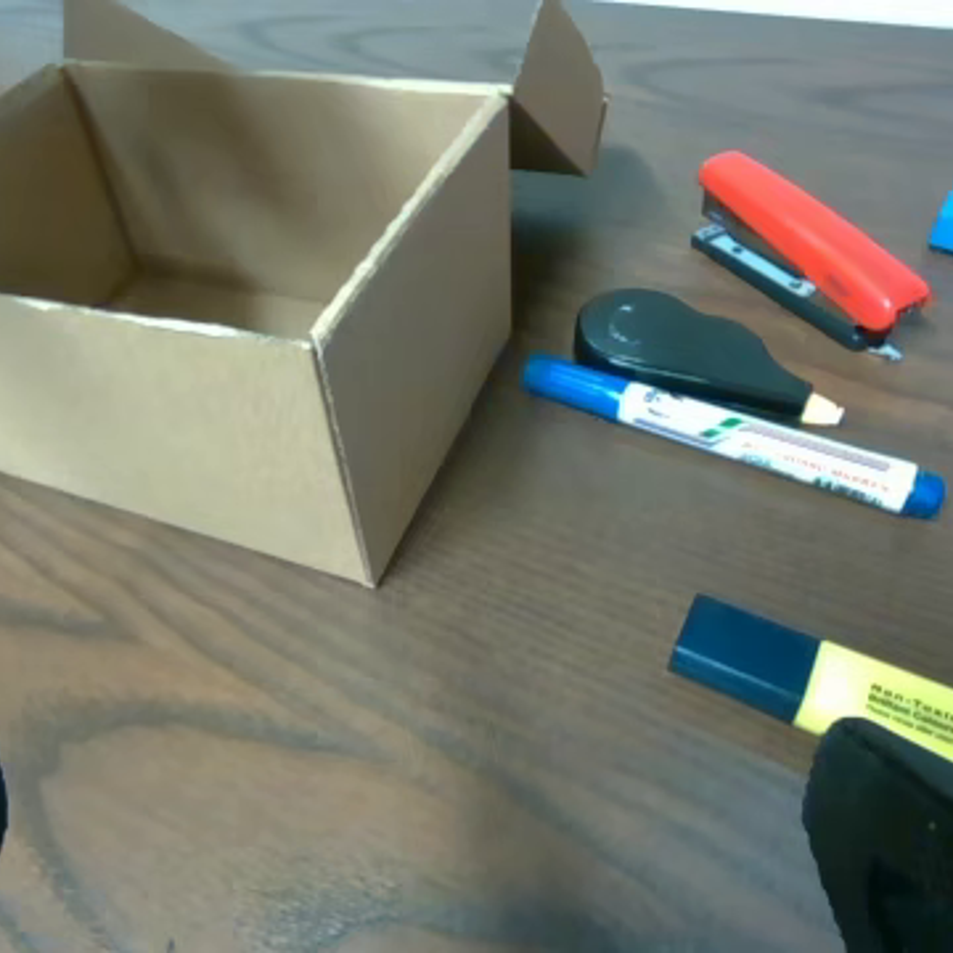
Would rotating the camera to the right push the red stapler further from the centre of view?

no

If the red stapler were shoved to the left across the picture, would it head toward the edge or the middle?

the middle

